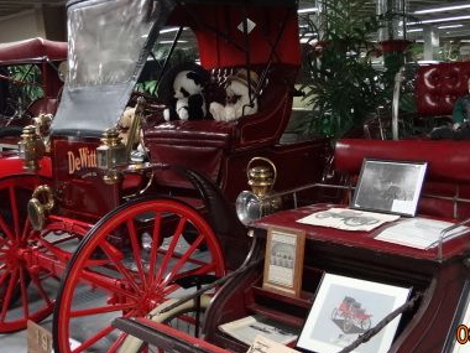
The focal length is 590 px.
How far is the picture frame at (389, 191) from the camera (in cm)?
279.3
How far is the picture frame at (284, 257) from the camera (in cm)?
243.2
